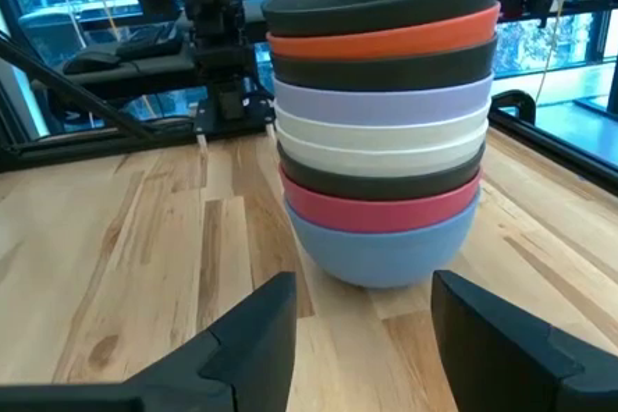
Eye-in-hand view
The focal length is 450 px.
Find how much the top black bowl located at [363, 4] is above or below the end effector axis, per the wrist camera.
up 0.074 meters
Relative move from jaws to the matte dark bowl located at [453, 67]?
right 0.056 meters, up 0.044 meters and forward 0.155 meters
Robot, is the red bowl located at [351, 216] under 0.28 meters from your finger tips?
yep
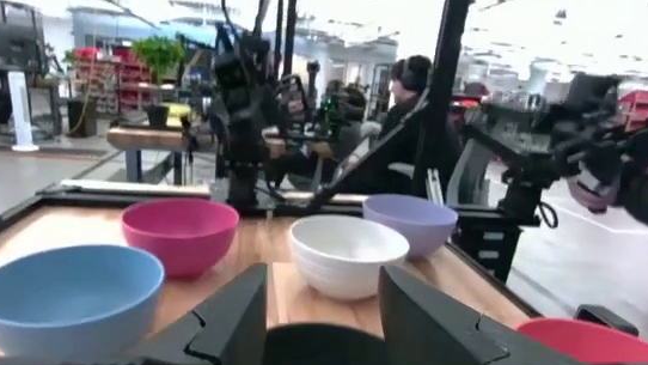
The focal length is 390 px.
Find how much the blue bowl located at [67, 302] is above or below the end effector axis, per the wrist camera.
down 0.157 meters
